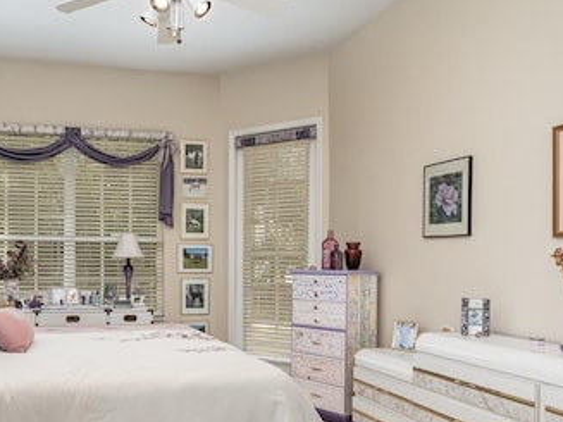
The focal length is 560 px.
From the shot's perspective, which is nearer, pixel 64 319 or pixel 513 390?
pixel 513 390

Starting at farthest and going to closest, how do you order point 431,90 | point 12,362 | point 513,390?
point 431,90, point 513,390, point 12,362

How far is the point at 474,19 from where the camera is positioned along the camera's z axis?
3535 millimetres

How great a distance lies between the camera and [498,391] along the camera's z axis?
2.73 meters

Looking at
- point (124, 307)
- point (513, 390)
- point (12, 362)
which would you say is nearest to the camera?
point (12, 362)

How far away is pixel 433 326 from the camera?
3.76 m

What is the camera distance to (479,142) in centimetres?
349

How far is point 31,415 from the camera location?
1.76 meters

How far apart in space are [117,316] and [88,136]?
1.66 m

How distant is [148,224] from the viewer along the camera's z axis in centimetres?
525

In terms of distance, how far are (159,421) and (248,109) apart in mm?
3898

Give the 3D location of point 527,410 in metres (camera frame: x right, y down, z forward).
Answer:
(1.03, 0.86, 2.58)

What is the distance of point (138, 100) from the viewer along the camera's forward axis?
5.26 metres

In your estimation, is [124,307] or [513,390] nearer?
[513,390]

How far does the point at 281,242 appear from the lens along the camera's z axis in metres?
5.27

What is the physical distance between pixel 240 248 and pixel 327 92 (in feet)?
5.33

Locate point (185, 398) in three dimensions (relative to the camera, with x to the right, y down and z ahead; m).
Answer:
(-0.35, 0.68, 1.98)

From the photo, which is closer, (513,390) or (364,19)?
(513,390)

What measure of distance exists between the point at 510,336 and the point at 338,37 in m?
2.75

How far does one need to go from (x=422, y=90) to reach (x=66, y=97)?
308 cm

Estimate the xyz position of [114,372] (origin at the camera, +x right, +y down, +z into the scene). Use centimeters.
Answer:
(-62, 60, 200)

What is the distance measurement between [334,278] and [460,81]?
1513 millimetres

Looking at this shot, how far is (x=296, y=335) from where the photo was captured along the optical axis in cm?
437
